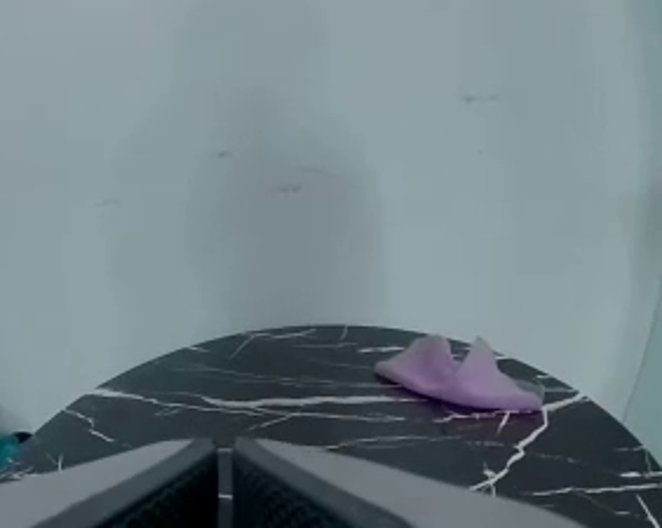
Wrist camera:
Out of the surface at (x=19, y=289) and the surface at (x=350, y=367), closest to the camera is the surface at (x=350, y=367).
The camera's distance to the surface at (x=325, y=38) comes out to 61 centimetres.
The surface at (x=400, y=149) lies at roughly 67 centimetres from the camera.
